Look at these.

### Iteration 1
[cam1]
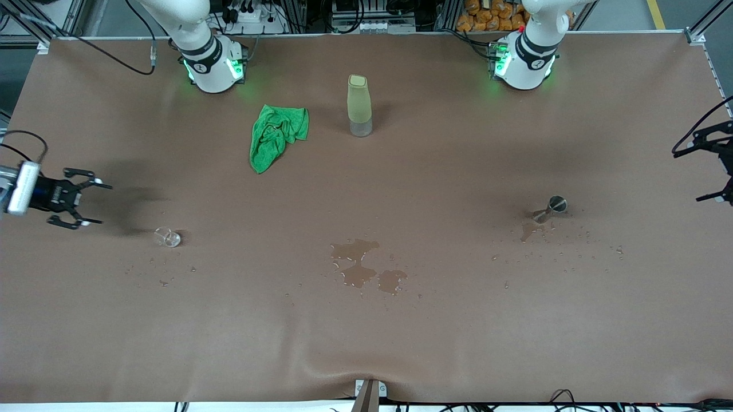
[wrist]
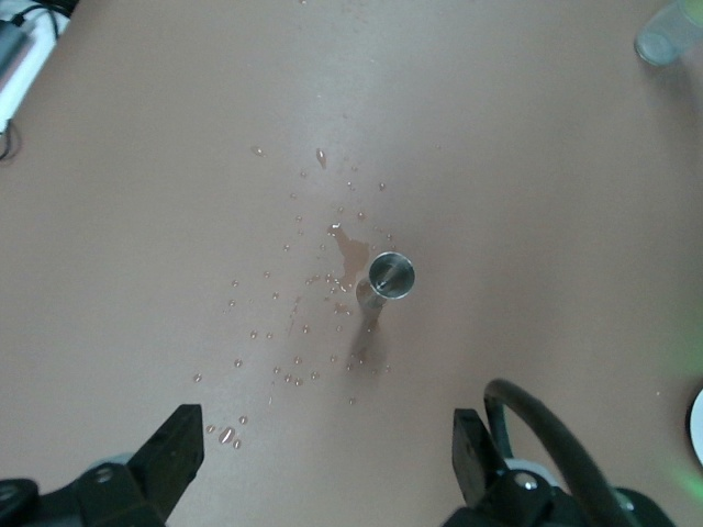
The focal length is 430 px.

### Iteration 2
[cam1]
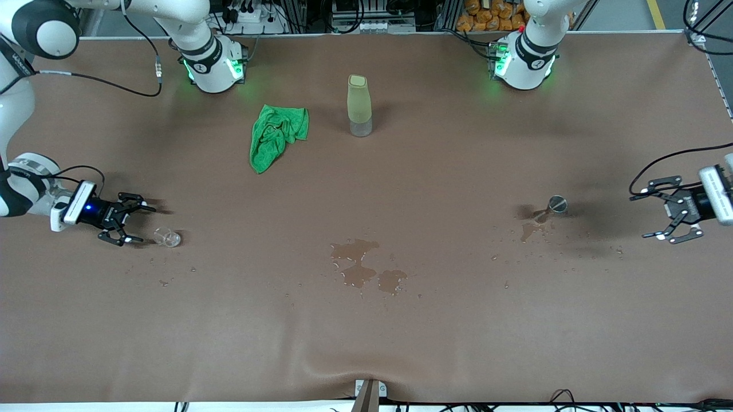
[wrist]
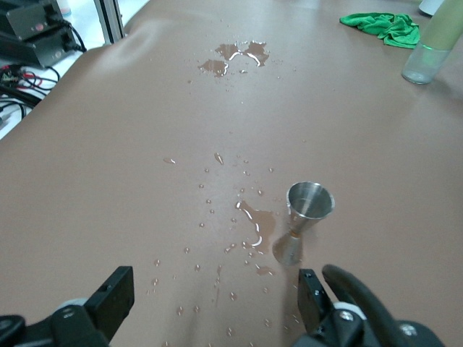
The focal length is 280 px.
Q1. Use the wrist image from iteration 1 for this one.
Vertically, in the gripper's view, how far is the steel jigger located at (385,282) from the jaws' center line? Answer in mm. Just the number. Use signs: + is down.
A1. -22

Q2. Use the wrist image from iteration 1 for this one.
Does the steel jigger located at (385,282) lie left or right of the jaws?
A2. right

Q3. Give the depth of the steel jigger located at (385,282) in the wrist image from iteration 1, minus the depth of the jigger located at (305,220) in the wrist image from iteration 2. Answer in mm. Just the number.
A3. 168

